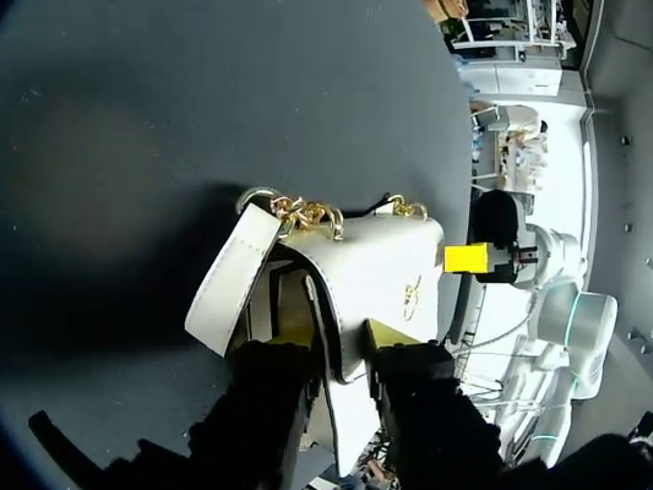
What distance is the point at (322,103) from the camera at?
Options: 62.2 cm | 14.5 cm | 30.0 cm
14.5 cm

What depth does the camera see the point at (256,161) at?
Options: 24.5 cm | 11.7 cm
11.7 cm

Is the point at (181,98) nearer to the point the photo was taken from than the point at (565,217)?
Options: No | Yes
Yes

From where this photo was taken, how far away is the point at (190,114)?
Options: 8.6 cm | 4.0 cm | 1.9 cm | 18.4 cm
8.6 cm

Between the point at (268,36) and the point at (535,197), which is nearer the lens?
Options: the point at (268,36) | the point at (535,197)
the point at (268,36)

How far apart are the point at (268,36) and the point at (181,98) in real space, point to point?
Options: 6.2 cm | 11.7 cm
6.2 cm

The point at (322,103) and the point at (190,114): distance?
Options: 19.0 cm | 8.8 cm
8.8 cm

